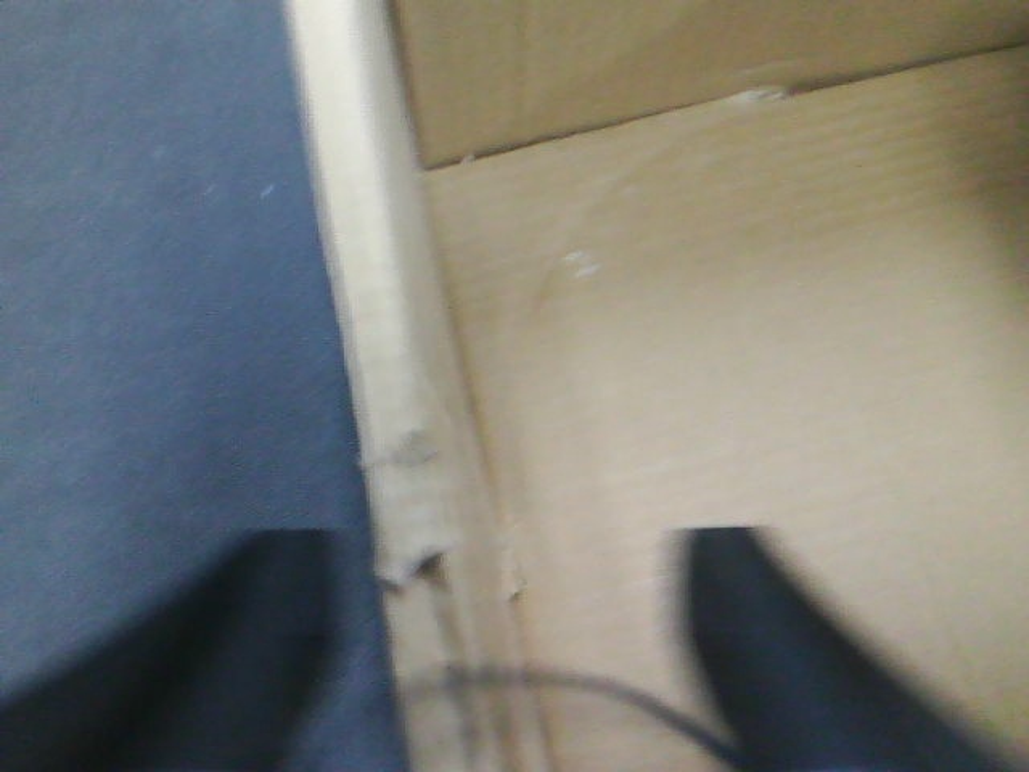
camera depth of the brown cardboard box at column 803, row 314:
12 inches.
